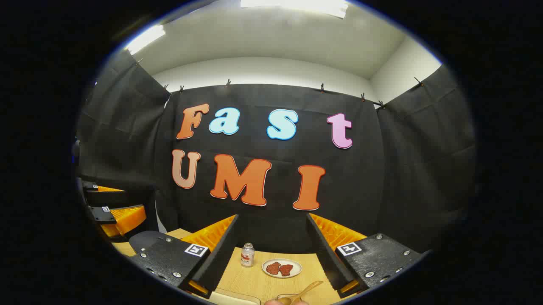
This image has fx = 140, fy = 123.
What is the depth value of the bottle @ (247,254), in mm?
446 millimetres
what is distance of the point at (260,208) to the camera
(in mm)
732 millimetres
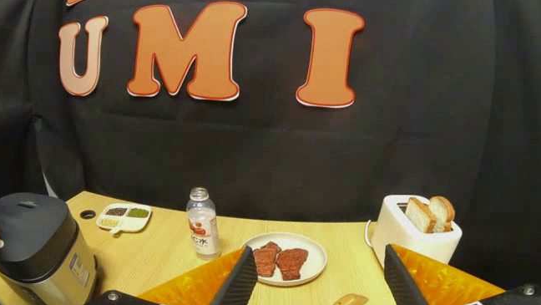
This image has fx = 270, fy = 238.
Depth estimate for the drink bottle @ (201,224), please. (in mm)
540 millimetres
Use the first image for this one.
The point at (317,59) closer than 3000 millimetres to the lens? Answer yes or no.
yes
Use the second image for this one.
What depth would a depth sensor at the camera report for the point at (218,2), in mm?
623 millimetres
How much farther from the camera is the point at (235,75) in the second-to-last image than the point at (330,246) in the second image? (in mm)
821 millimetres
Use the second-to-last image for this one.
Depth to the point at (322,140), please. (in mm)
796 millimetres
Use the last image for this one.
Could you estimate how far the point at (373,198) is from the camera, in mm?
764 millimetres
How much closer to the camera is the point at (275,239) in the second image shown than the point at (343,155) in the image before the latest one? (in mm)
117 millimetres
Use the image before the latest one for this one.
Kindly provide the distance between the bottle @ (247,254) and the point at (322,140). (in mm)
819 millimetres
